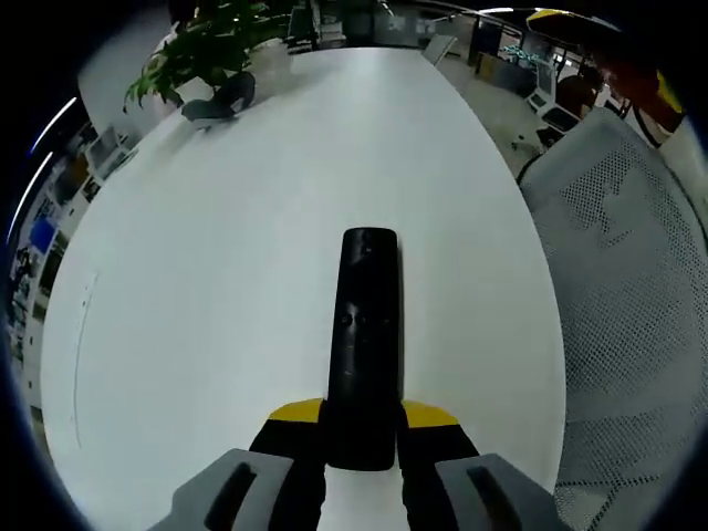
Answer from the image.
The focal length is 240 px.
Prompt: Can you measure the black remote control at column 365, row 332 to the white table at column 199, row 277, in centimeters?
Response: 15.3

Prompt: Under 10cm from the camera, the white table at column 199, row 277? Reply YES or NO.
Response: NO

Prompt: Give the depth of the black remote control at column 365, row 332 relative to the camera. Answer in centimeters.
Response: 12.4

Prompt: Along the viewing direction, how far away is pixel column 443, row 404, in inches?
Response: 4.9

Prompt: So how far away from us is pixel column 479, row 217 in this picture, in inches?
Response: 7.2

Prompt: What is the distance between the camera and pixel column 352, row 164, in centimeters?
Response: 21.8

